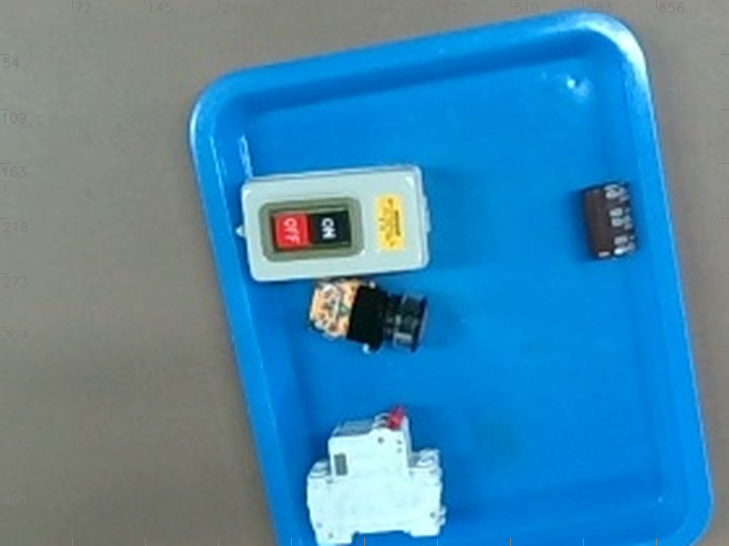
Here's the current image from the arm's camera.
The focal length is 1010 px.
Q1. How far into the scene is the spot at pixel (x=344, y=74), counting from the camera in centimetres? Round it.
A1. 59 centimetres

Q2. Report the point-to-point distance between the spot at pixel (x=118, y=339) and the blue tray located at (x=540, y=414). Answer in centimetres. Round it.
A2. 27 centimetres

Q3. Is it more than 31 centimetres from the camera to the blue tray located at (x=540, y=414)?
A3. yes

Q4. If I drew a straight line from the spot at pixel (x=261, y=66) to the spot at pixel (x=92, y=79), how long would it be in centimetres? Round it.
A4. 11 centimetres

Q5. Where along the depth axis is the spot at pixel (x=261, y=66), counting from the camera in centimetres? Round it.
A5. 60 centimetres

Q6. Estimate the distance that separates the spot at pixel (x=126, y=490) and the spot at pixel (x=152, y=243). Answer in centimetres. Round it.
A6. 16 centimetres

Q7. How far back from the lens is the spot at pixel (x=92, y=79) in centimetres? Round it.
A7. 63 centimetres

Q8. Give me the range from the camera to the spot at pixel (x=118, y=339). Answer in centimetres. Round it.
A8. 65 centimetres

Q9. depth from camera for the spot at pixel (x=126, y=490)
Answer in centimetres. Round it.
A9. 66 centimetres

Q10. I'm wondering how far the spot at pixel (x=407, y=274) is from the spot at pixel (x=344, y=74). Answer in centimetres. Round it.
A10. 12 centimetres

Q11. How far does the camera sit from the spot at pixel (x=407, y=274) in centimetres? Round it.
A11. 62 centimetres

